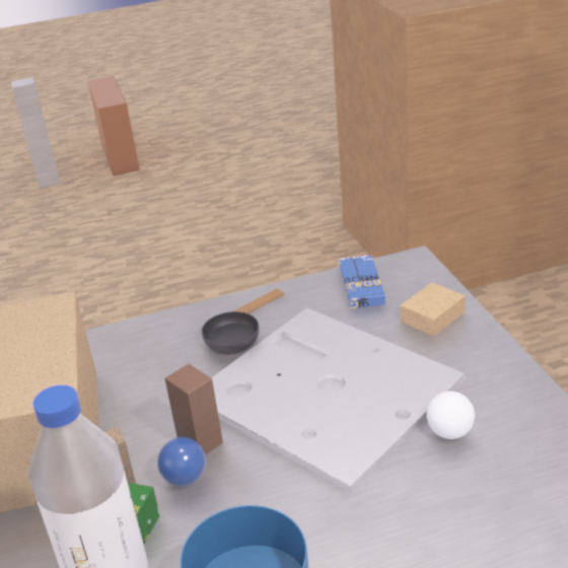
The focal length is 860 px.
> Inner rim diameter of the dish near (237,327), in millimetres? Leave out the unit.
61
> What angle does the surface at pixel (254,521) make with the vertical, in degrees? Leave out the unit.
1
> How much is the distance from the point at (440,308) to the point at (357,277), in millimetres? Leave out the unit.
123
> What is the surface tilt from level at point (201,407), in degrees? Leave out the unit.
90
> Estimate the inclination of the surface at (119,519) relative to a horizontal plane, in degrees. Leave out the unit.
90
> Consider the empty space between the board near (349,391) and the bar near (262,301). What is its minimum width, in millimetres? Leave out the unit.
50
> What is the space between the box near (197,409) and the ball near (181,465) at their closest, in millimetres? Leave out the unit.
5
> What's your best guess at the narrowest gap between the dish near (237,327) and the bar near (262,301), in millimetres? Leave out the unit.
13
